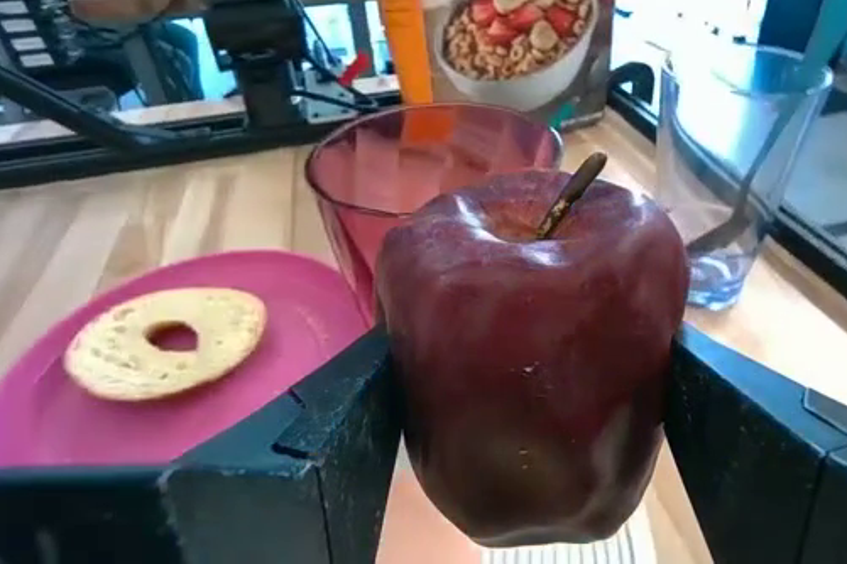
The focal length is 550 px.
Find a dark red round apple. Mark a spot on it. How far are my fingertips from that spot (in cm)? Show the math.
Where the fingertips would meet: pixel (545, 353), depth ≈ 10.9 cm
Dark red round apple: pixel (530, 353), depth ≈ 7.9 cm
Forward = object depth − fingertip depth = 7.9 − 10.9 = -3.0 cm
Right of the fingertips ≈ -0.5 cm
Down from the fingertips ≈ -0.5 cm
Total distance = √(forward² + right² + down²) = √((-3.0)² + (-0.5)² + (-0.5)²) = 3.1 cm
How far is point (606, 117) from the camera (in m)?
0.61
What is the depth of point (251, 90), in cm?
54.7
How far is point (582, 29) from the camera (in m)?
0.52
